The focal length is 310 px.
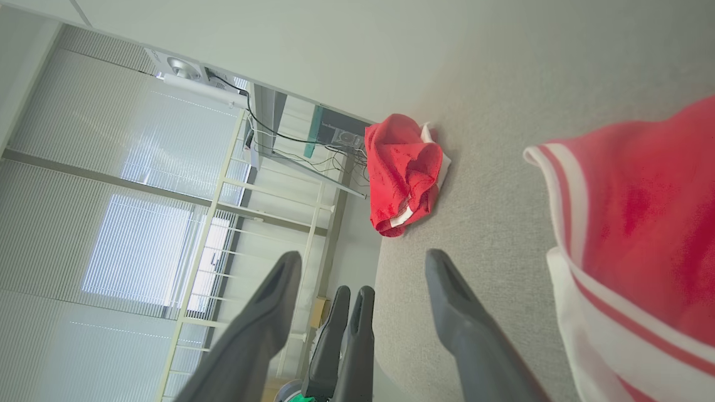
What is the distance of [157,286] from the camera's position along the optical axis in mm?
2220

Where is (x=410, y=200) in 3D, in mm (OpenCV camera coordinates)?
(59, 0, 350)

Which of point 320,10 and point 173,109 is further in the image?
point 173,109

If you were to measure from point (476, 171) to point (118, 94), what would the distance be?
9.019ft

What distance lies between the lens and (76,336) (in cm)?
198.6

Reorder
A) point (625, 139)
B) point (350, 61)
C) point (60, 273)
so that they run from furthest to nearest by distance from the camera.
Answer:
point (60, 273), point (350, 61), point (625, 139)

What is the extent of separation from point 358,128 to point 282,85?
91.6 cm

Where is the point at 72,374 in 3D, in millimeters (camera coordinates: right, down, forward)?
(-1941, 1172, 1924)

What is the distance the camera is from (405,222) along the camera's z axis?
36.5 centimetres

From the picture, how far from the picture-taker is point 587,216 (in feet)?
0.418

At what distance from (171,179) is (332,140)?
133.7 centimetres

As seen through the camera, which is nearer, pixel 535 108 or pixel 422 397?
pixel 535 108

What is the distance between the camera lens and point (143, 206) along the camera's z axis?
7.604 feet

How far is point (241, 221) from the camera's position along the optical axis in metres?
2.474

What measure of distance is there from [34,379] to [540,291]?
9.731ft

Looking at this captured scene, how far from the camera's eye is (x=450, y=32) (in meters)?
0.761

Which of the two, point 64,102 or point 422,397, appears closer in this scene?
point 422,397

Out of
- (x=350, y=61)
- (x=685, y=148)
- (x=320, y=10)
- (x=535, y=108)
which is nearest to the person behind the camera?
(x=685, y=148)

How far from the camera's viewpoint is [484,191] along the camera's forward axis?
26.1 cm

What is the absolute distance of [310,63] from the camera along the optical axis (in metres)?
0.961

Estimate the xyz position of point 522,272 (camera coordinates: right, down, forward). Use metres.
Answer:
(0.109, 0.047, 0.200)

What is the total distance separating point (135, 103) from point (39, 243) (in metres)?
1.156

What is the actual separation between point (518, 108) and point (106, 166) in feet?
9.216
